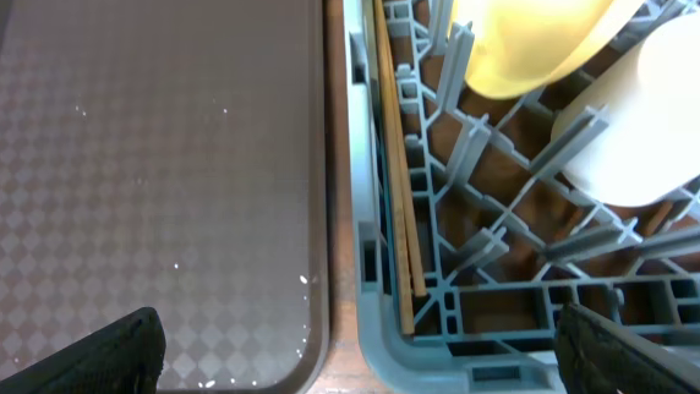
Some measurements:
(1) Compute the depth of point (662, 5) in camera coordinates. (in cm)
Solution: around 26.3 cm
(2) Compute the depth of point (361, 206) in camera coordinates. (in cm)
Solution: around 16.6 cm
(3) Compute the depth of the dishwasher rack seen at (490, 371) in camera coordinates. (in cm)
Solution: around 15.4 cm
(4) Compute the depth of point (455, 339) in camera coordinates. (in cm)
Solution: around 22.6 cm
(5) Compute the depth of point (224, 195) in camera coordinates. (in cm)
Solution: around 28.0 cm
